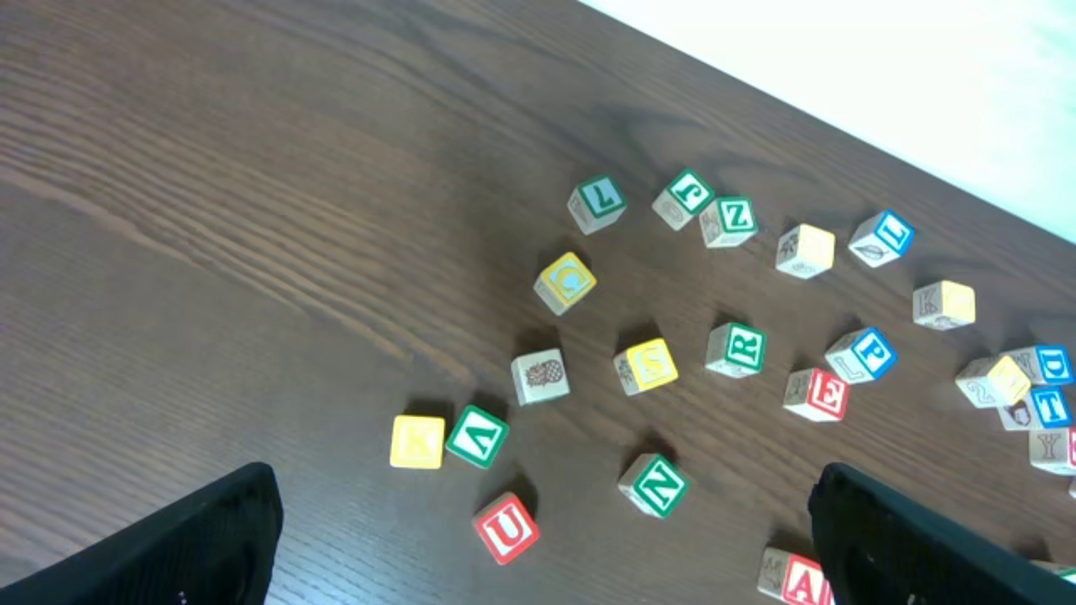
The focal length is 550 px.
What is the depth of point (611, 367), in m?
0.40
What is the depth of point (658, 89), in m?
0.47
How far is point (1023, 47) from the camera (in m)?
0.38
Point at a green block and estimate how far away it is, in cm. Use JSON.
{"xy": [479, 434], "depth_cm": 34.0}
